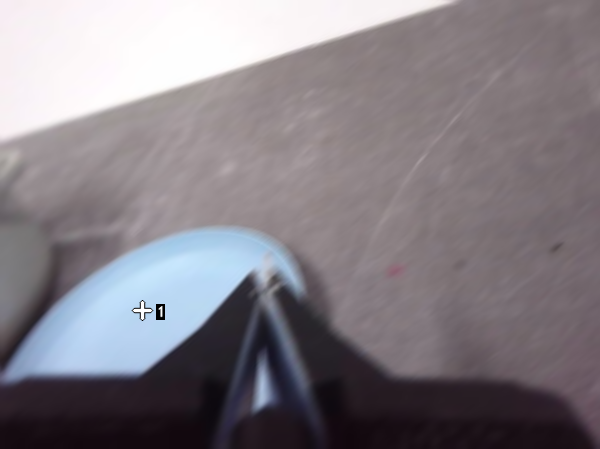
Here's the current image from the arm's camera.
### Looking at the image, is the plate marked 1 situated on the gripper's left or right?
Left

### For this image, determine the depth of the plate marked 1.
~32.4 centimetres

